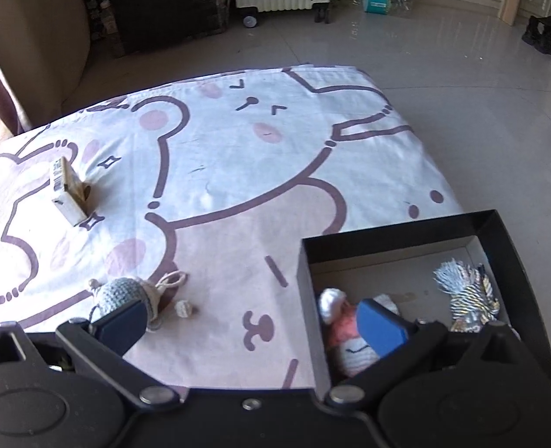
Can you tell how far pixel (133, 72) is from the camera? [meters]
0.860 m

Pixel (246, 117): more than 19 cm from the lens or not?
Yes

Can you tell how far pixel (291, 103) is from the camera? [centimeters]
45.0 cm

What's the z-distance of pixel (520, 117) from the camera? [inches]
29.0 in

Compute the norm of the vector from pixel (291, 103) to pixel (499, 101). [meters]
0.774 m

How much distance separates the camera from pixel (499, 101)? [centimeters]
77.4 cm

